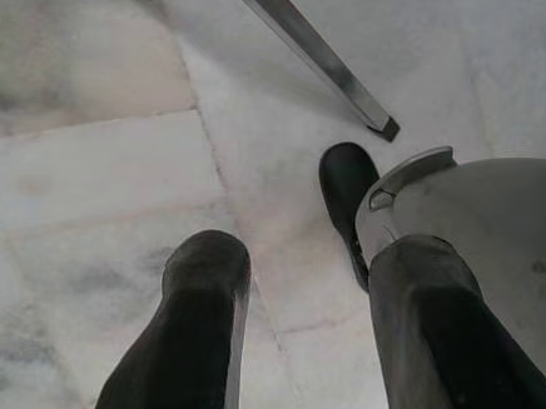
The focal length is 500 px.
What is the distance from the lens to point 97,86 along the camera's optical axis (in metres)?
0.56

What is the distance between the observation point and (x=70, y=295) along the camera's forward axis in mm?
588

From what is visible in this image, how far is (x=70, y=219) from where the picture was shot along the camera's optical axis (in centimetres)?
57.9

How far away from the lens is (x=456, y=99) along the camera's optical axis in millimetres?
565

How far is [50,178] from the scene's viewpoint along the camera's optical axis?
574mm

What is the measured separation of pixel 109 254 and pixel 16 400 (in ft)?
0.73

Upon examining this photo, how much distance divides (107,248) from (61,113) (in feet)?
0.52

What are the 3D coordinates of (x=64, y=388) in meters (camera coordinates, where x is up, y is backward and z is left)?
(-0.226, -0.599, 0.256)

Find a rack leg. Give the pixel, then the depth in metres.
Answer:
[297,33], 0.358 metres

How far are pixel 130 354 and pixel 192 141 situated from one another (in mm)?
513

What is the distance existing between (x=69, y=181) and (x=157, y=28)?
197mm

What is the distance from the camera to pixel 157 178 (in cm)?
57.3

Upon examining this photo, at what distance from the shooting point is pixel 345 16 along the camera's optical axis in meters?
0.56

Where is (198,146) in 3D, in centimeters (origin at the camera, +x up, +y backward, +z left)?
(6.3, -57.0, 8.3)

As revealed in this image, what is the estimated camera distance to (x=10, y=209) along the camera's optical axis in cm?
57.9
